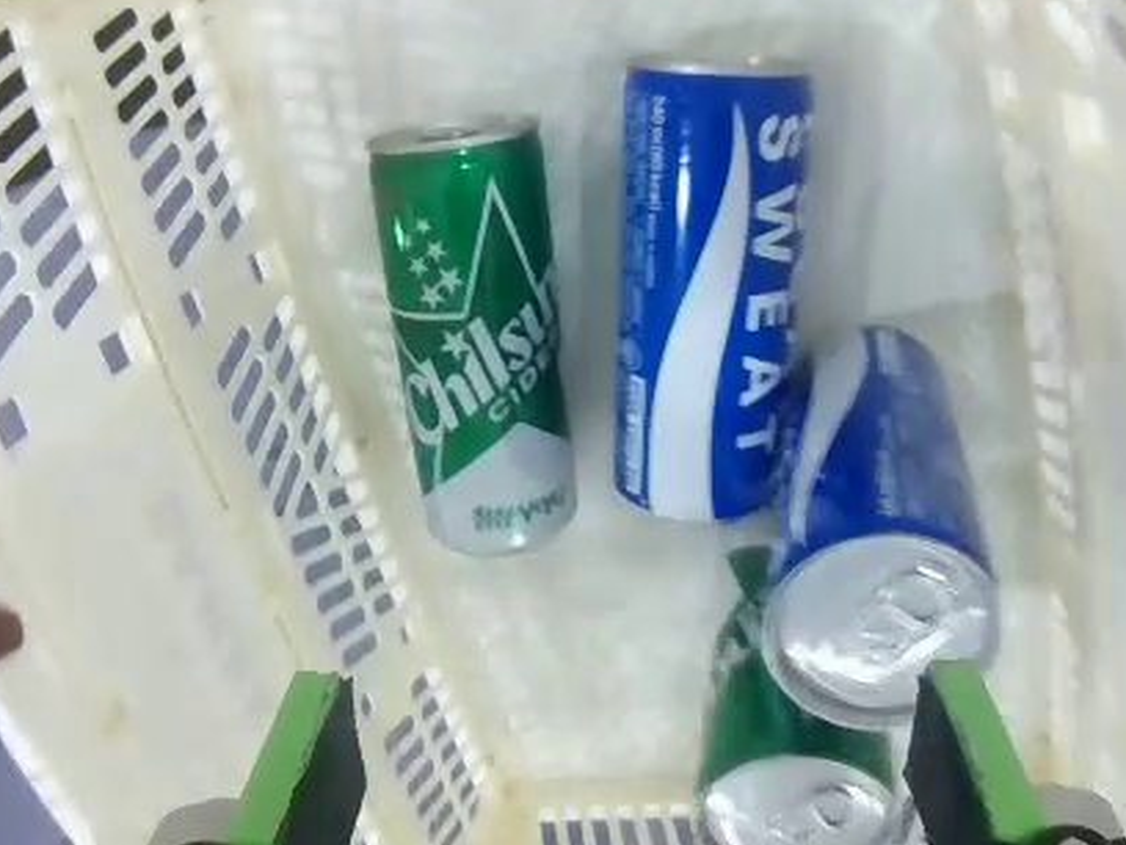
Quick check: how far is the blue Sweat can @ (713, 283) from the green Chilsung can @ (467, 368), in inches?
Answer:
~3.0 inches
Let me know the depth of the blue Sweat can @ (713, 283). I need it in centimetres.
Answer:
25.9 centimetres, roughly.
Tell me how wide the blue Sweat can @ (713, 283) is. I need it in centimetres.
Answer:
About 4.8 centimetres, judging by the image.
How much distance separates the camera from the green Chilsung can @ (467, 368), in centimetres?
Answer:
28.8 centimetres, roughly.
